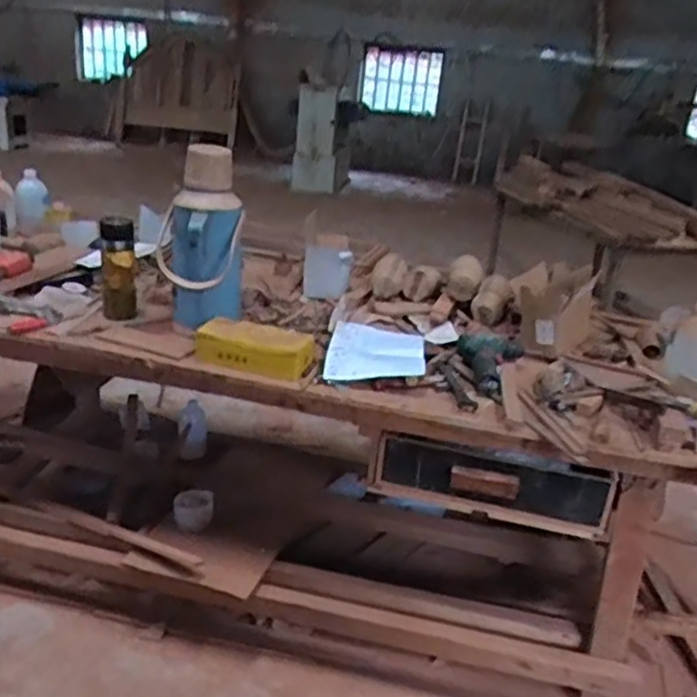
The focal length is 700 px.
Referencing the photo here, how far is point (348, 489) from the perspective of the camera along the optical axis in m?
2.08

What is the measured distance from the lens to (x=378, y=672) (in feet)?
5.36

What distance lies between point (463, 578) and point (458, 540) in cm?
18.4

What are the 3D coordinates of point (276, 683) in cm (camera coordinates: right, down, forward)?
(-16.2, 75.7, 157.7)

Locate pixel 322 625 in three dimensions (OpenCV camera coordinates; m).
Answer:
(-0.059, 0.630, 1.586)

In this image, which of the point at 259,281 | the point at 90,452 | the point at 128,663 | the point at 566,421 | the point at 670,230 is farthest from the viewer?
the point at 670,230

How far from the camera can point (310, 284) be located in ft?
6.46

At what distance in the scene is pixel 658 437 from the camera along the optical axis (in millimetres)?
1254

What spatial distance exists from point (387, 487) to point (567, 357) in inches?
19.60

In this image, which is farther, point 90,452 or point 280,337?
point 90,452

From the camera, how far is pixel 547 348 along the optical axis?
5.190 feet

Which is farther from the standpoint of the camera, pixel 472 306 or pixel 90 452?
pixel 90 452

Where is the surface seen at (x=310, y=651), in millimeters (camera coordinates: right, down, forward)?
(-91, 717, 1653)

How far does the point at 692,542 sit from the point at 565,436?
1.05 m

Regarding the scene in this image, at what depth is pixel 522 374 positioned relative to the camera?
1.60 meters

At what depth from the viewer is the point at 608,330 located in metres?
1.69

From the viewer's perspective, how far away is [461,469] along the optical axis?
4.512 feet

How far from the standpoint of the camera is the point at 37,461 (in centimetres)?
206.7

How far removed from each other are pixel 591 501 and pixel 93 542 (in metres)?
1.14

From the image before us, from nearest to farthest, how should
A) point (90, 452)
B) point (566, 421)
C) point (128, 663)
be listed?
point (566, 421) < point (128, 663) < point (90, 452)

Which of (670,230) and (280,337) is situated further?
(670,230)

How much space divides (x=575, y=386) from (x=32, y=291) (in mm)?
1334

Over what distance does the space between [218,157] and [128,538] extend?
89.7 cm
